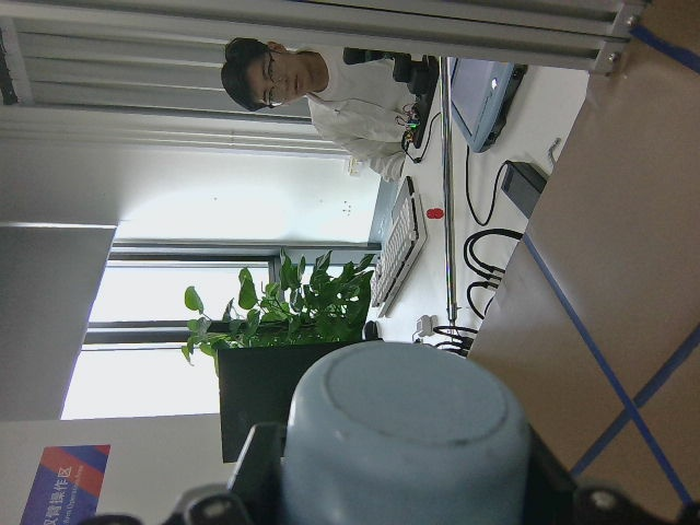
Need the closer of the surface at (569, 269) and the surface at (136, 446) to the camera.
The surface at (569, 269).

Find the distance between the surface at (436, 292) and the camera. Report lengths in centimetres. A rough figure will do.
108 centimeters.

Report the depth value at the surface at (243, 431). Report lengths in centimetres. A rough figure will do.
113 centimeters.

Tell me how far into the scene the surface at (9, 468) sits, measured from the camera. Report lengths in centimetres. A rough figure will do.
232 centimeters.

The surface at (232, 492) is how far from the camera, in centimetres? A rough figure will do.
11 centimeters.

What's the distance to the surface at (409, 339) from the camera position, in centimetres? A rough figure will do.
126 centimeters.

Please determine how far apart the surface at (436, 292) and the surface at (569, 269) are. Report lengths in centimetres. A rough figure will do.
56 centimeters.

distance from the surface at (409, 339) to the surface at (136, 446), in centimetres? A rough figure will do.
185 centimeters.

